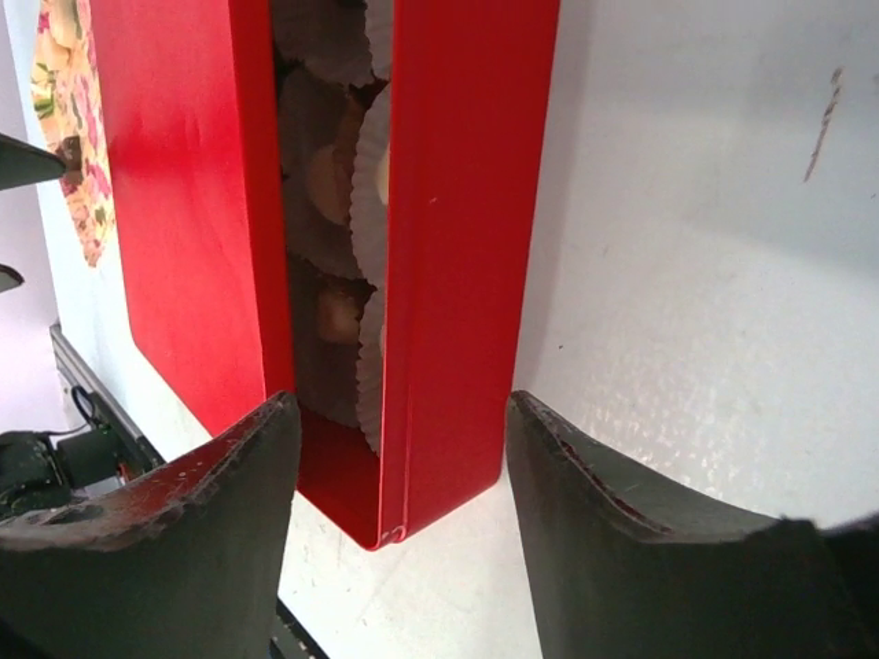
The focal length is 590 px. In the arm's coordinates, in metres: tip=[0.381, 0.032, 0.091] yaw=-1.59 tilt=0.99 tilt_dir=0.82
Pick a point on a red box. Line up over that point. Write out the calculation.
Red box: at (181, 48)
Spot straight below the gripper: (586, 333)
Offset right in the picture ≈ -0.114 m
Offset up in the picture ≈ 0.096 m
Picture right, in the arm's axes = (cos(yaw), sin(yaw)) = (cos(-1.59), sin(-1.59)) = (-0.019, -1.000)
Picture up, in the arm's axes = (-sin(yaw), cos(yaw)) = (1.000, -0.019)
Move = offset right * picture right + offset up * picture up = -0.114 * (-0.019, -1.000) + 0.096 * (1.000, -0.019) = (0.098, 0.112) m
Goal = tip + move = (0.381, 0.032) + (0.098, 0.112) = (0.479, 0.144) m
Length of the move = sqrt(0.098^2 + 0.112^2) = 0.149 m
Lined up to begin with (within 0.02 m)? 0.149 >= 0.02, so no
